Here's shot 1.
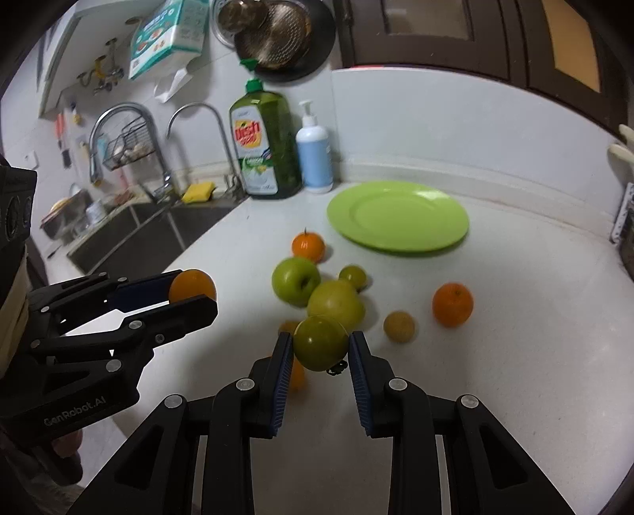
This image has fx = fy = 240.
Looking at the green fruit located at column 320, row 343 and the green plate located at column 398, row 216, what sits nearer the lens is the green fruit.
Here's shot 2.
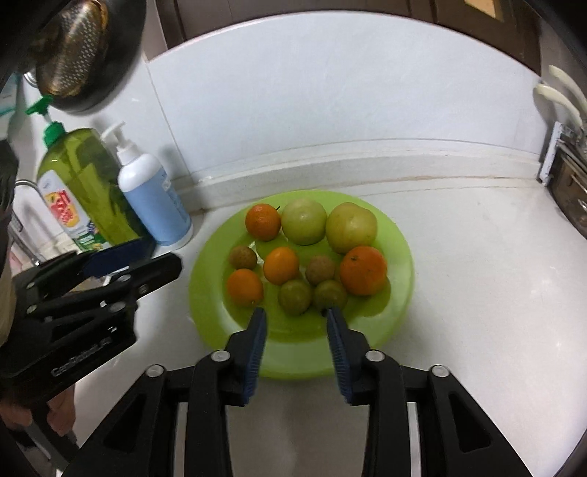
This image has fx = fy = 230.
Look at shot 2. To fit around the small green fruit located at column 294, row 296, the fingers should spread 0.029 m.
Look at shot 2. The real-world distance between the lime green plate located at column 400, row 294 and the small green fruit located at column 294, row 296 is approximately 0.088 m.
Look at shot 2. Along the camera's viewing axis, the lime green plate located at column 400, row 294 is 0.171 m out.
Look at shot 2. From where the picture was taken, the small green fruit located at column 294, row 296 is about 0.178 m away.
